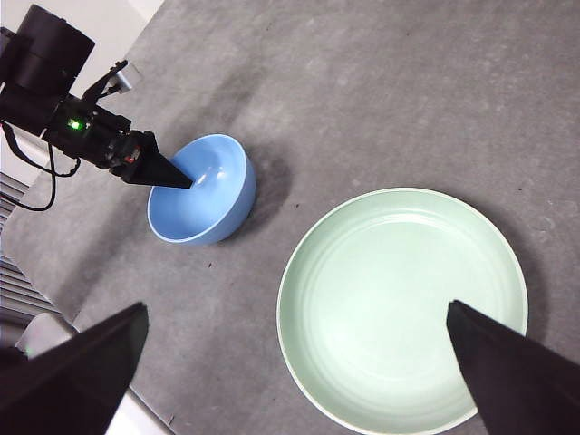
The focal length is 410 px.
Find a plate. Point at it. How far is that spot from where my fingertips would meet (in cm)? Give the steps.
Where the fingertips would meet: pixel (300, 314), depth ~ 12.3 cm
Plate: pixel (399, 304), depth ~ 34.3 cm
Ahead = object depth - fingertip depth = 34.3 - 12.3 = 22.0 cm
Right of the fingertips ~ 8.4 cm
Down from the fingertips ~ 4.4 cm
Distance = sqrt(ahead**2 + right**2 + down**2) = sqrt(22.0**2 + 8.4**2 + 4.4**2) = 24.0 cm
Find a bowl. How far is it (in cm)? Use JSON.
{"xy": [204, 190], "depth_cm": 50.2}
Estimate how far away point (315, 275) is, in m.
0.381
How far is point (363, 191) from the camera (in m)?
0.411
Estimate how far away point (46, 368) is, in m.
0.084
